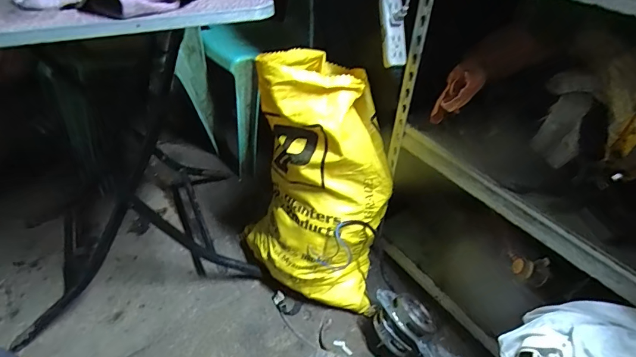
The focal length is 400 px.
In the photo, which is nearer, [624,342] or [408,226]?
[624,342]

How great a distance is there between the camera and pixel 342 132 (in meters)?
0.807

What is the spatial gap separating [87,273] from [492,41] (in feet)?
3.480

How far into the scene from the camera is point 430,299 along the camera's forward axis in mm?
1042

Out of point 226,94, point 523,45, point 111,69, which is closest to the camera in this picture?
point 523,45

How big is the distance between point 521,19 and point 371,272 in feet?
2.443

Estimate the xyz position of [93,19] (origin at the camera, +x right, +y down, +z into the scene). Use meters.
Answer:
(-0.303, -0.216, 0.545)

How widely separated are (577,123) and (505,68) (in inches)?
7.44

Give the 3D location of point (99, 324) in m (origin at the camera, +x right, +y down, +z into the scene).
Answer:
(-0.505, 0.337, 0.929)

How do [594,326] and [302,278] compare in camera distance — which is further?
[302,278]

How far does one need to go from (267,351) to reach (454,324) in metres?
0.454

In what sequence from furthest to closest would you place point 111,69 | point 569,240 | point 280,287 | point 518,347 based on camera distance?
point 111,69 > point 280,287 > point 569,240 > point 518,347

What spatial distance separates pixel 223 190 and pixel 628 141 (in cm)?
113.5

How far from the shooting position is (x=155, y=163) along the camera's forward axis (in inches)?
56.11

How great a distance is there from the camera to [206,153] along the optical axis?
1.506 metres

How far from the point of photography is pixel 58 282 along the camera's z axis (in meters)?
1.034

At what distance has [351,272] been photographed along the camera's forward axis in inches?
39.28

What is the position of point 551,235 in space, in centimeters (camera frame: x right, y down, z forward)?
(40.6, 9.9, 70.1)

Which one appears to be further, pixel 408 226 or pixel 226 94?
pixel 226 94

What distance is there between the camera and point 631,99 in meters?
0.625

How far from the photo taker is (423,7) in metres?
0.765

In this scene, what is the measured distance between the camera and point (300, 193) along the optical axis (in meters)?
0.905

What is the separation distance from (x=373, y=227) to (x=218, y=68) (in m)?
0.689
